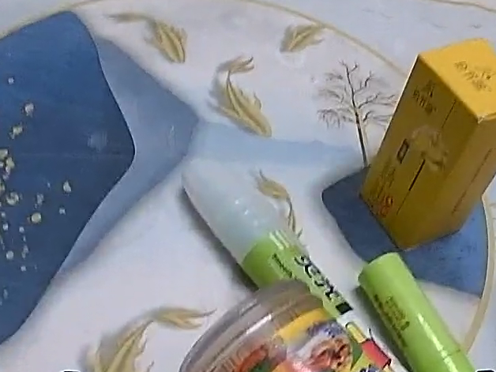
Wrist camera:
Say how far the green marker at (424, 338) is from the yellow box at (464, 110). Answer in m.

0.073 m

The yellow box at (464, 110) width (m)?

0.041 m

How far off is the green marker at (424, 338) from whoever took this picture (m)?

0.185 m

